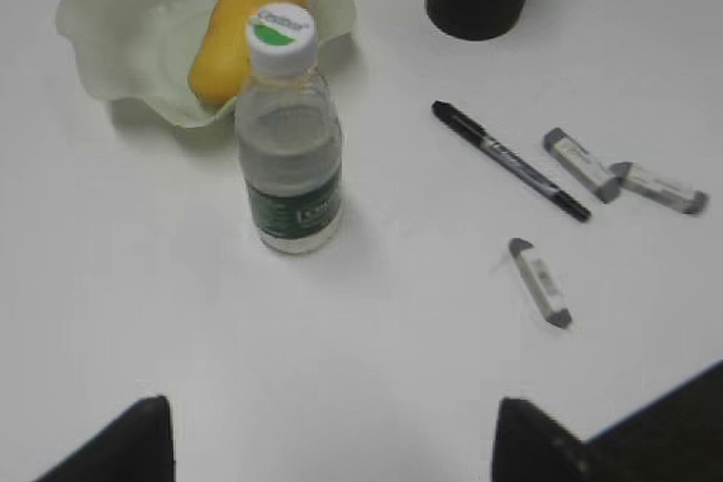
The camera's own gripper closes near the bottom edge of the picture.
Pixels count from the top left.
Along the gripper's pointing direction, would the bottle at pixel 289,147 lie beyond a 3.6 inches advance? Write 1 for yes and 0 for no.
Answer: 1
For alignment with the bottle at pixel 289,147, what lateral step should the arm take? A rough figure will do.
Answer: Left: 2 centimetres
